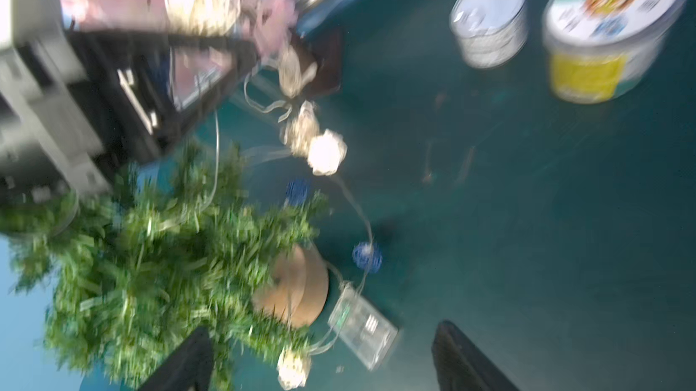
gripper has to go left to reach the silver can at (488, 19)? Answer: Nope.
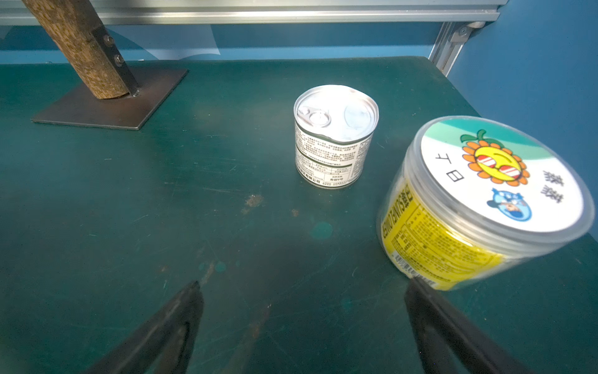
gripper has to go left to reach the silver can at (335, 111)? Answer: Nope.
